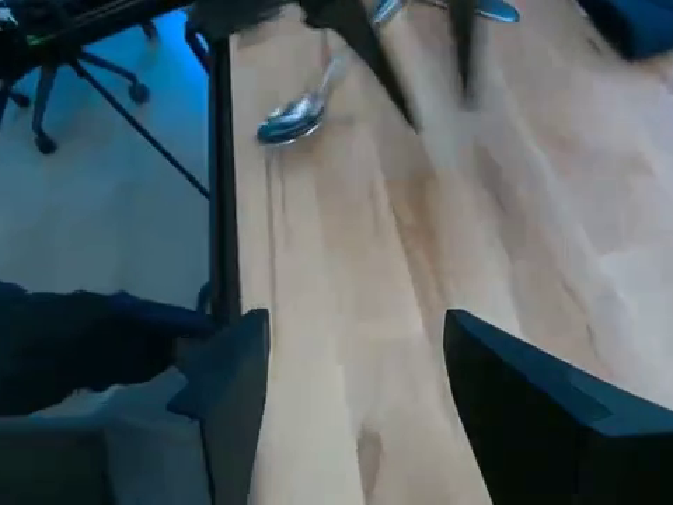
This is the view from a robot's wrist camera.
When you look at this picture and think about how far things are from the camera, which would you say is nearer, the surface at (647, 94) or the surface at (523, 435)? -> The surface at (523, 435).
Which object lies further away from the lens, the surface at (466, 257) or the surface at (561, 477)? -> The surface at (466, 257).
how far away is the surface at (73, 204) from the camera in this shot -> Approx. 153.3 cm.
Is the gap between the camera and the surface at (335, 253) smaller than 10 cm? Write 1 for yes and 0 for no. -> 0
What's the distance to the surface at (520, 126) from the camera position? -> Approx. 27.2 cm.
How far would I have to move to get from the surface at (466, 257) to the surface at (520, 126) in a straight line? -> Approx. 9.2 cm.
How far is the surface at (335, 253) to the surface at (73, 204)? -> Approx. 156.8 cm.
